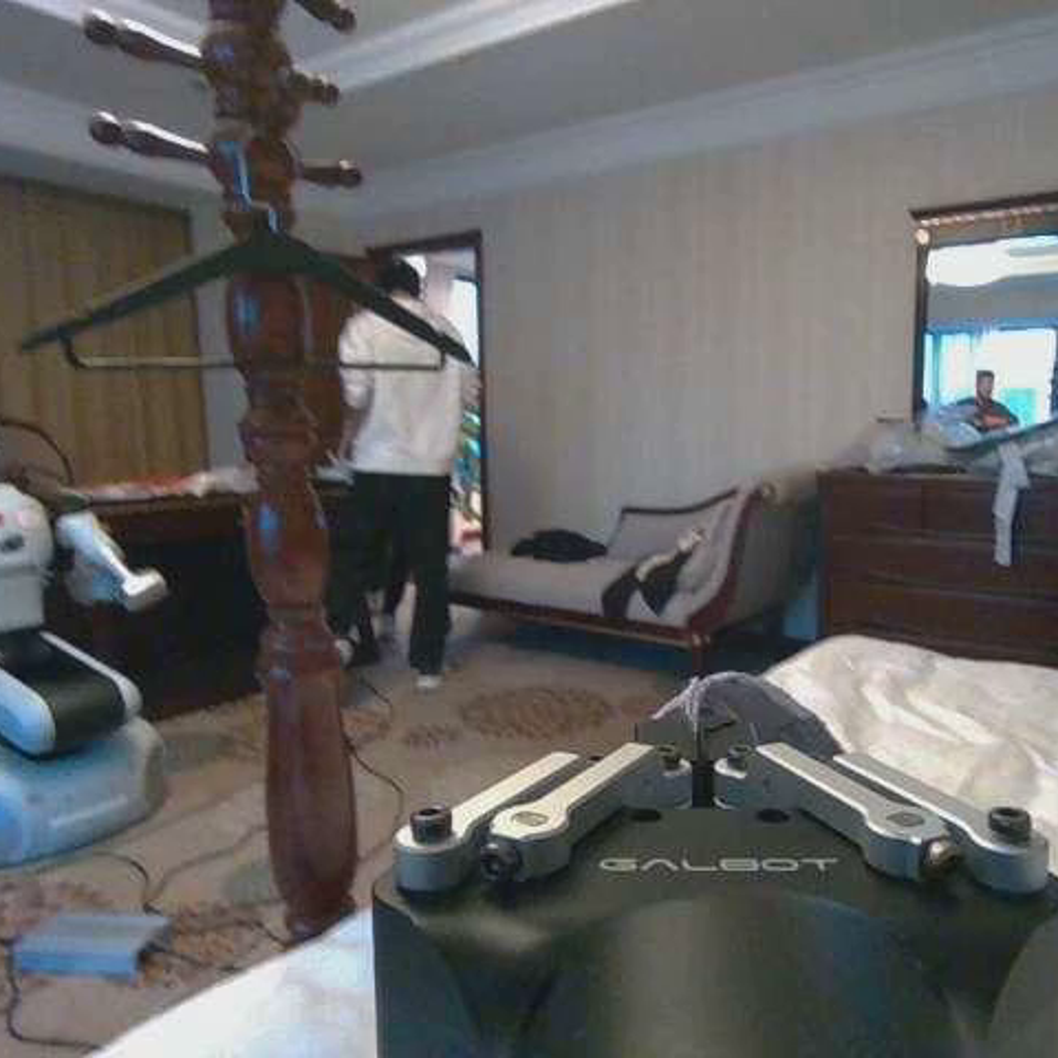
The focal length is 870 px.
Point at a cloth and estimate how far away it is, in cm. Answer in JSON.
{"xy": [408, 430], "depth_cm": 337.4}
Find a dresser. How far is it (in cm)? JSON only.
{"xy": [909, 567], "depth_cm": 313.9}
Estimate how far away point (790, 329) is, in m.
3.788
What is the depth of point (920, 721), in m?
1.333
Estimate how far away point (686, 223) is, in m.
4.005
